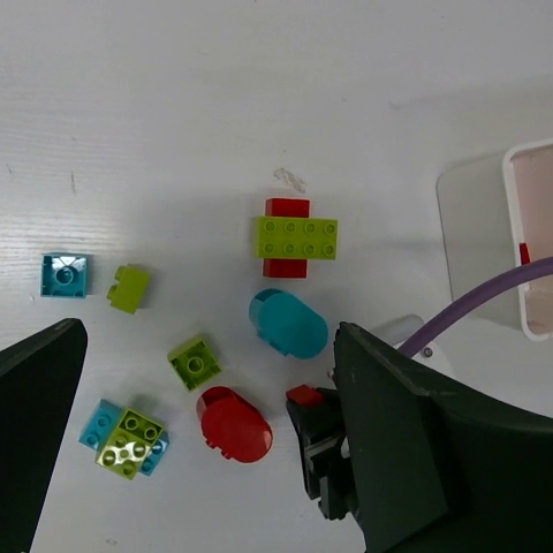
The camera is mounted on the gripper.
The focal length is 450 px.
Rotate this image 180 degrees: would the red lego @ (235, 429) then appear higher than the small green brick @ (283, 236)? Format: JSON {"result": "yes"}
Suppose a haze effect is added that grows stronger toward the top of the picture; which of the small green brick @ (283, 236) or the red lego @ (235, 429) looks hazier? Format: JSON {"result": "the small green brick"}
